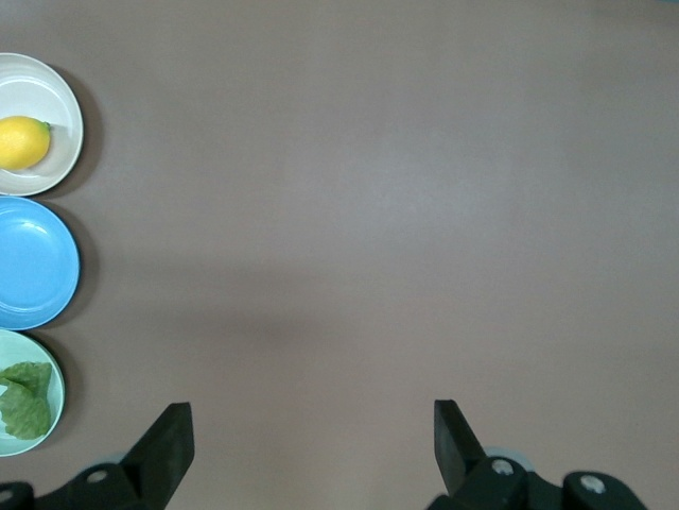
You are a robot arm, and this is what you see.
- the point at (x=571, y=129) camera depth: 23.8 inches
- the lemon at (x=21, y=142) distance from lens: 21.8 inches
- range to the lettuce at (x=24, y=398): 23.2 inches
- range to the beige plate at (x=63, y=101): 23.0 inches
